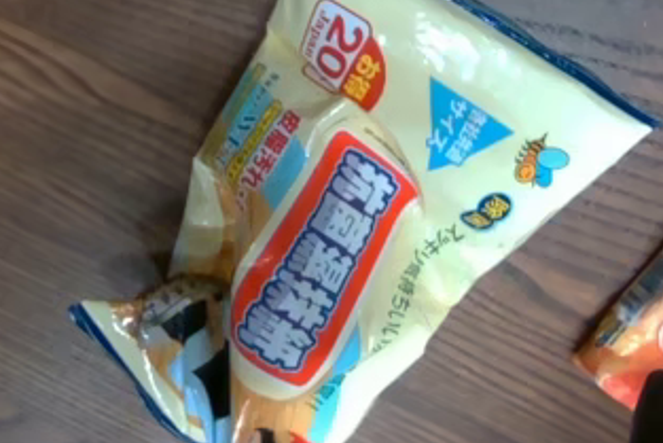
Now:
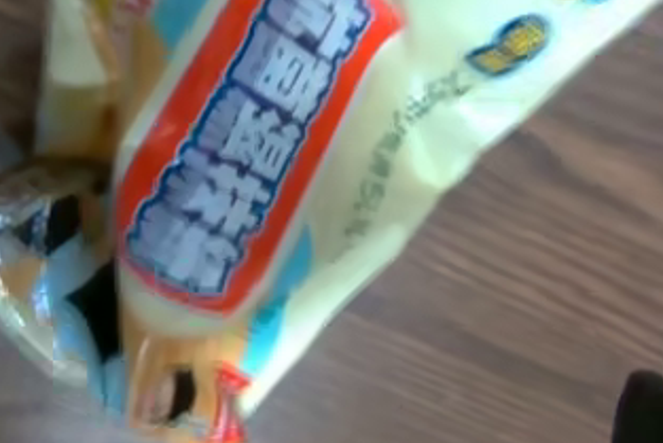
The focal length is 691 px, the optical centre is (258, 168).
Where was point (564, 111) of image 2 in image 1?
[540, 253]
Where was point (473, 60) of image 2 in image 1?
[465, 219]
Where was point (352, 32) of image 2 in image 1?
[386, 198]
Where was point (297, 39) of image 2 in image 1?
[350, 202]
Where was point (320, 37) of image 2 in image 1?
[365, 201]
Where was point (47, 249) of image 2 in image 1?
[183, 336]
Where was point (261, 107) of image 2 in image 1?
[328, 244]
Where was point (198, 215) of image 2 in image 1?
[286, 314]
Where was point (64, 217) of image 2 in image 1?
[196, 314]
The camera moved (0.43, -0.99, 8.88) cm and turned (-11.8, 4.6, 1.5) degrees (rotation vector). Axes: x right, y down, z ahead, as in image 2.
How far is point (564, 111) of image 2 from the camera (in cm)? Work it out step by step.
In image 1: (540, 253)
Lens distortion: small
Without the rotation = (540, 253) rotated by (11.8, -4.6, -1.5) degrees = (477, 103)
Shift in x = 477 − 564 = -87 px
Pixels from centre = 477 − 258 = 219 px
Depth = (focal length × move right − pixels from centre × move ahead) ÷ shift = (691 × 0.43 − 219 × 8.88) ÷ (-87) = (297.13 − 1944.72) ÷ (-87) = -1647.59 ÷ (-87) = 18.9 cm
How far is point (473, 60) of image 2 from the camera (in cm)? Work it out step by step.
In image 1: (465, 219)
Lens distortion: small
Without the rotation = (465, 219) rotated by (11.8, -4.6, -1.5) degrees = (406, 72)
Shift in x = 406 − 473 = -67 px
Pixels from centre = 406 − 258 = 148 px
Depth = (focal length × move right − pixels from centre × move ahead) ÷ shift = (691 × 0.43 − 148 × 8.88) ÷ (-67) = (297.13 − 1314.24) ÷ (-67) = -1017.11 ÷ (-67) = 15.2 cm
